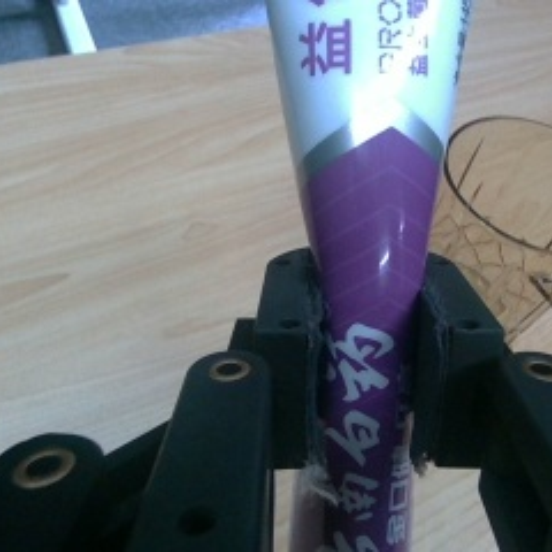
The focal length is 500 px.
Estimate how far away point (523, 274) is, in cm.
19.2
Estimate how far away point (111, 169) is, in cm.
31.1
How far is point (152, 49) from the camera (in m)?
0.39
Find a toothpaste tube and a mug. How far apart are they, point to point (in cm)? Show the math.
Toothpaste tube: pixel (369, 51), depth ~ 7.6 cm
Mug: pixel (532, 217), depth ~ 25.0 cm
Gap across the image ~ 10.3 cm
Depth gap = 25.0 - 7.6 = 17.4 cm
Total distance = sqrt(gap across the image**2 + depth gap**2) = sqrt(10.3**2 + 17.4**2) = 20.2 cm
